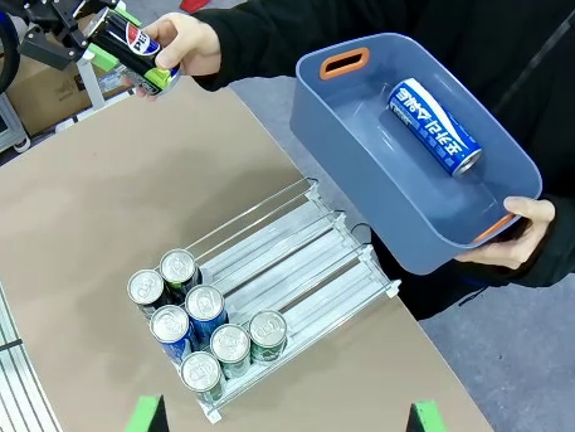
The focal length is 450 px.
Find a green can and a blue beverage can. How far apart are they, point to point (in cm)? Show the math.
Green can: at (267, 328), depth ≈ 58.4 cm
Blue beverage can: at (205, 306), depth ≈ 58.6 cm
Gap across the image ≈ 8.5 cm
Depth gap = 58.6 - 58.4 = 0.2 cm
Total distance = √(gap across the image² + depth gap²) = √(8.5² + 0.2²) = 8.5 cm
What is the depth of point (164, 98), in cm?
89.6
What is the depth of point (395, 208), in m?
0.456
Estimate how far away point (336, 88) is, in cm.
54.2
